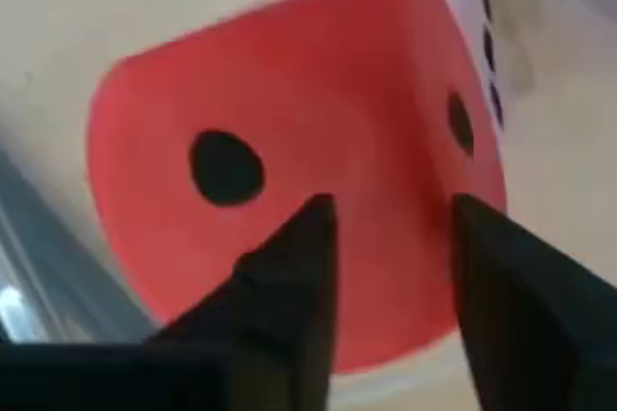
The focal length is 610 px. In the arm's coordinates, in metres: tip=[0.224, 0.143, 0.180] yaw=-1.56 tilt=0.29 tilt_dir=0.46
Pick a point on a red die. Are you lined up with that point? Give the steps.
Red die: at (266, 147)
Going straight down, the gripper lands at: (384, 222)
Gap right in the picture ≈ -0.022 m
Gap up in the picture ≈ 0.012 m
Picture right, in the arm's axes = (cos(yaw), sin(yaw)) = (cos(-1.56), sin(-1.56)) = (0.011, -1.000)
Picture up, in the arm's axes = (-sin(yaw), cos(yaw)) = (1.000, 0.011)
Move = gap right × picture right + gap up × picture up = -0.022 × (0.011, -1.000) + 0.012 × (1.000, 0.011) = (0.012, 0.022) m
Target = tip + move = (0.224, 0.143) + (0.012, 0.022) = (0.236, 0.165) m
Length of the move = √(0.012² + 0.022²) = 0.025 m
Lined up (within 0.02 m)? 0.025 ≥ 0.02, so no
